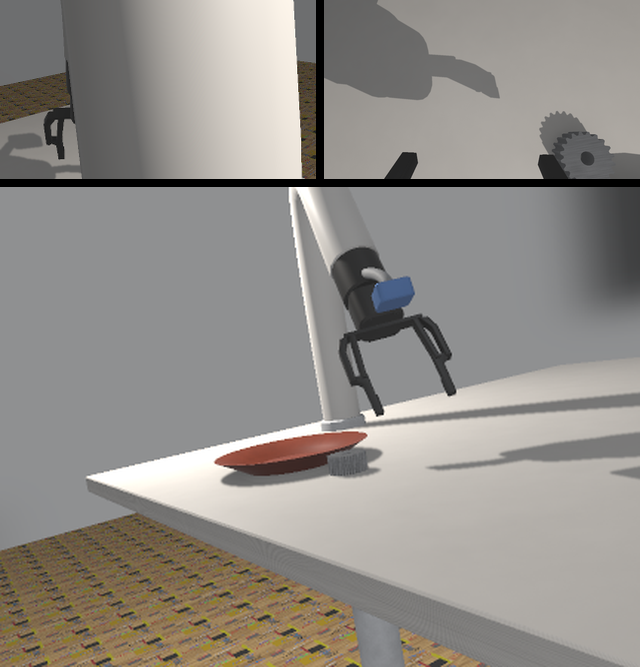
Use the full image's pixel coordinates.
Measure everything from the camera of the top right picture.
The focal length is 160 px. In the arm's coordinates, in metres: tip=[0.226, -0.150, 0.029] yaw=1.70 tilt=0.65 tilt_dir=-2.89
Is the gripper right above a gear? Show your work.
Gear: at (590, 157)
Spot straight below the gripper: (484, 149)
Offset right in the image ≈ 0.100 m
Offset up in the image ≈ -0.003 m
Image right, in the arm's axes = (cos(yaw), sin(yaw)) = (cos(1.70), sin(1.70)) = (-0.129, 0.992)
Image up, in the arm's axes = (-sin(yaw), cos(yaw)) = (-0.992, -0.129)
Move = offset right * image right + offset up * image up = 0.100 * (-0.129, 0.992) + (-0.003) * (-0.992, -0.129) = (-0.010, 0.100) m
Goal = tip + move = (0.226, -0.150) + (-0.010, 0.100) = (0.216, -0.050) m
Distance to move = sqrt((-0.010)^2 + 0.100^2) = 0.100 m
Lined up (within 0.02 m)? 0.100 >= 0.02, so no
